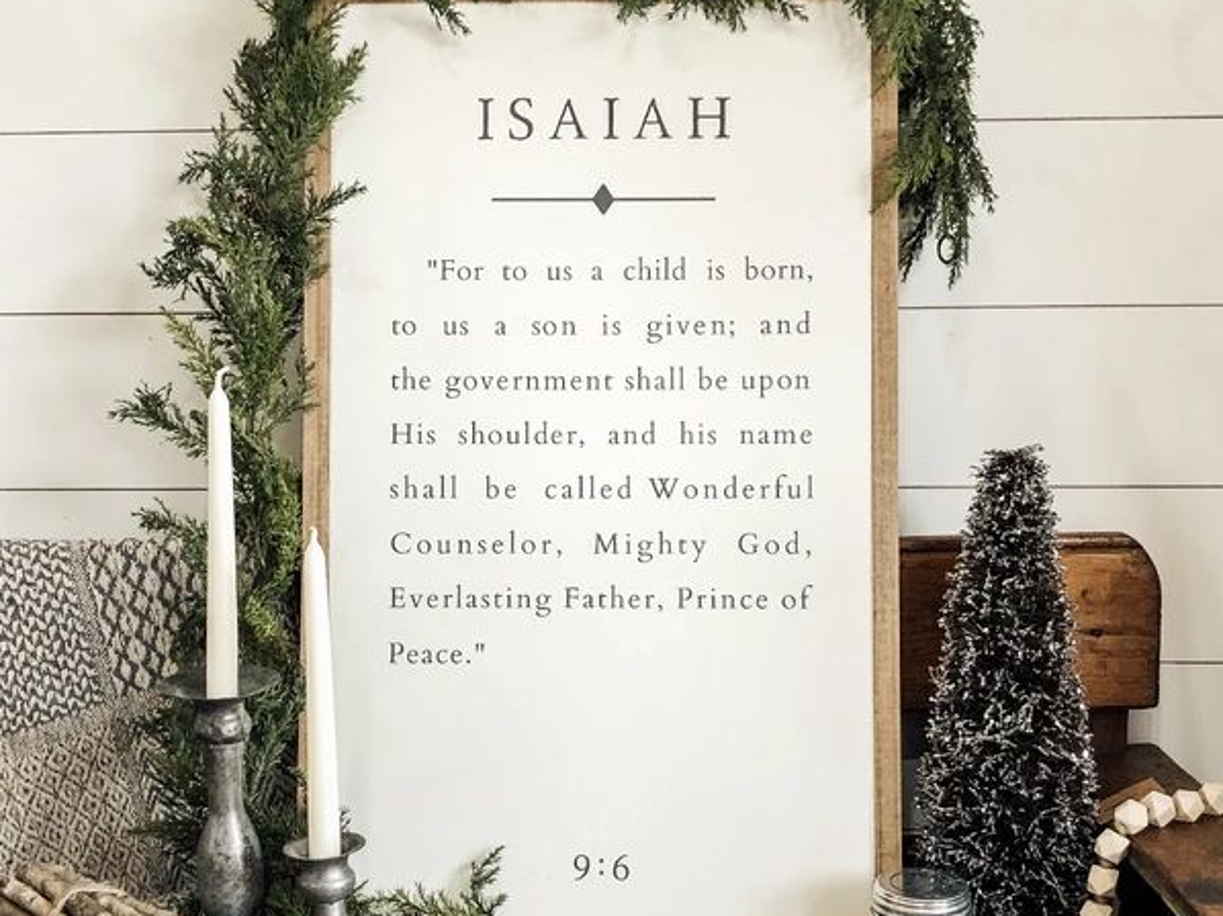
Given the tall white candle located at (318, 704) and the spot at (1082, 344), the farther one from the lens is the spot at (1082, 344).
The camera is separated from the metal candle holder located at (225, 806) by 1.5m.
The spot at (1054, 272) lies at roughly 1.7m from the camera.
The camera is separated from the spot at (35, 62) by 1.7m.
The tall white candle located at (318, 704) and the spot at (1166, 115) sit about 0.8m from each other.
